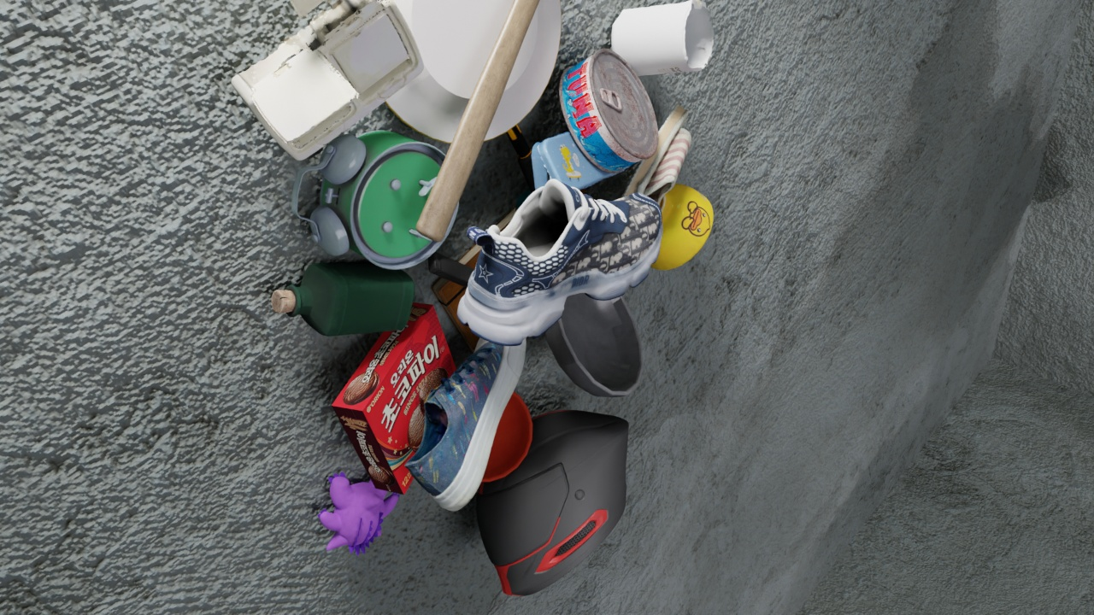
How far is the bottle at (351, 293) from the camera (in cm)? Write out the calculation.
Opposite edges: (271, 300), (414, 297)
True size across the line of sight ≈ 13.6 cm
Size in the image = √((414 - 271)² + (300 - 297)²) = 143 px
Focal length ≈ 780 px
Distance = focal length · true size / size in the image = 780 · 13.6 / 143 = 74.2 cm
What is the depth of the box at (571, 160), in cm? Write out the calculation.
Opposite edges: (532, 173), (616, 174)
True size across the line of sight ≈ 9.5 cm
Size in the image = √((616 - 532)² + (174 - 173)²) = 84 px
Distance = focal length · true size / size in the image = 780 · 9.5 / 84 = 88.2 cm
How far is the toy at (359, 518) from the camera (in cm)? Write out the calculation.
Opposite edges: (370, 480), (350, 550)
True size across the line of sight ≈ 8.2 cm
Size in the image = √((370 - 350)² + (550 - 480)²) = 73 px
Distance = focal length · true size / size in the image = 780 · 8.2 / 73 = 87.6 cm
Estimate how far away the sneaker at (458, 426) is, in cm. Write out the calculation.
Opposite edges: (492, 342), (434, 500)
True size across the line of sight ≈ 18.4 cm
Size in the image = √((492 - 434)² + (500 - 342)²) = 168 px
Distance = focal length · true size / size in the image = 780 · 18.4 / 168 = 85.4 cm
